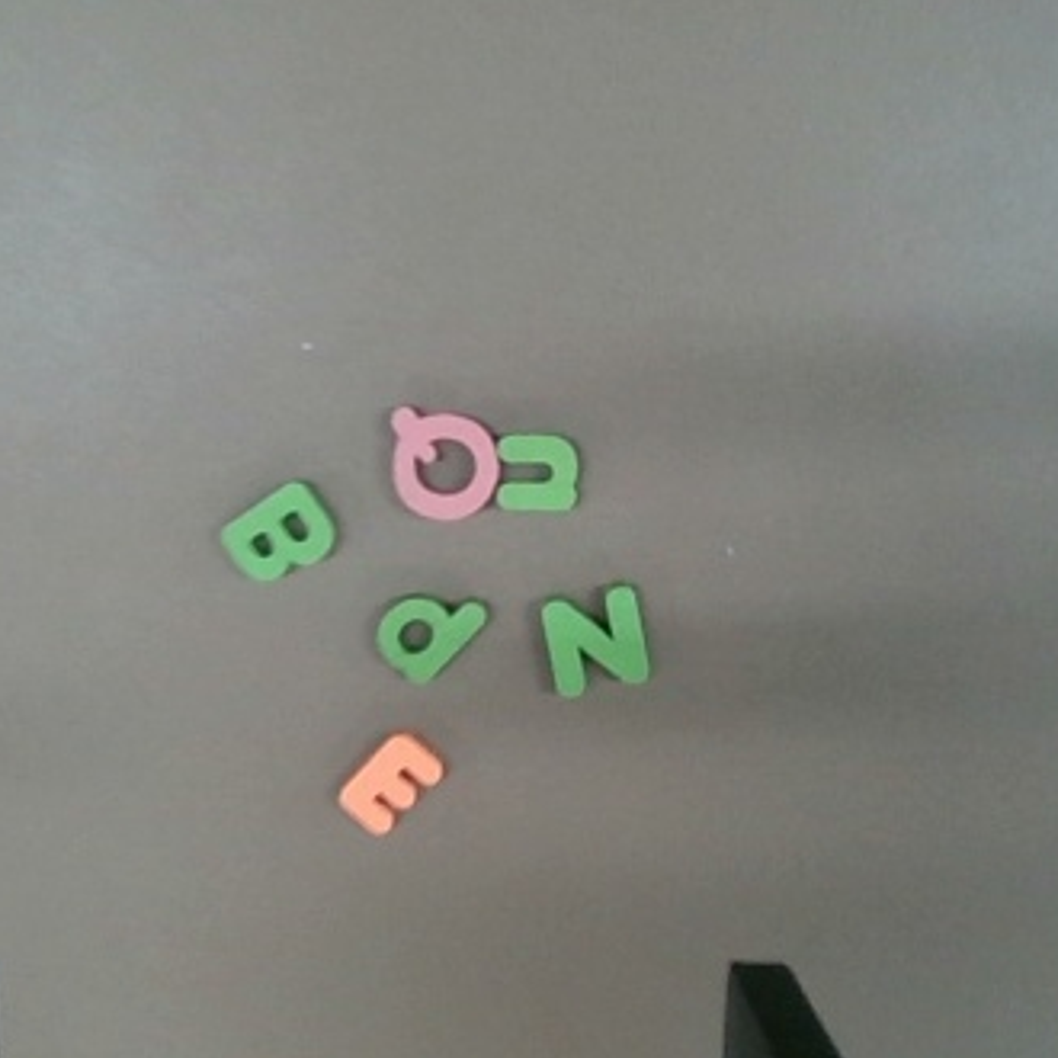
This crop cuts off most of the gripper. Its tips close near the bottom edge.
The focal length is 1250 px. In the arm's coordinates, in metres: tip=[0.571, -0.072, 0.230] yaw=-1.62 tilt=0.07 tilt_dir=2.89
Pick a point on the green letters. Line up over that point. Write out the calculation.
Green letters: pixel (460, 623)
Where the gripper would land: (415, 638)
Error right in the picture: about 0.014 m
Error up in the picture: about 0.006 m
Picture right, in the arm's axes = (cos(yaw), sin(yaw)) = (cos(-1.62), sin(-1.62)) = (-0.049, -0.999)
Picture up, in the arm's axes = (-sin(yaw), cos(yaw)) = (0.999, -0.049)
Move = error right * picture right + error up * picture up = 0.014 * (-0.049, -0.999) + 0.006 * (0.999, -0.049) = (0.005, -0.014) m
Target = tip + move = (0.571, -0.072) + (0.005, -0.014) = (0.576, -0.086) m
Length of the move = sqrt(0.005^2 + (-0.014)^2) = 0.015 m
Lined up before the move (within 0.02 m)? 0.015 < 0.02, so yes
